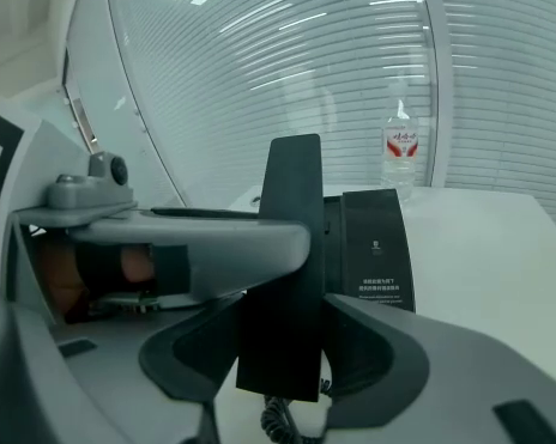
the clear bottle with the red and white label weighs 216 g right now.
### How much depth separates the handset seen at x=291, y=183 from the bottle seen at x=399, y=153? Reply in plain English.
4.8 inches behind.

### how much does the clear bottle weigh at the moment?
216 g

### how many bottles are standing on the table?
there's just one bottle on the table.

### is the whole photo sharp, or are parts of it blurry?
parts of it are blurry, especially the gripper close to the camera.

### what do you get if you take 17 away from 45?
28

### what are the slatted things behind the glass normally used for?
they're blinds, used to block light or give some privacy.

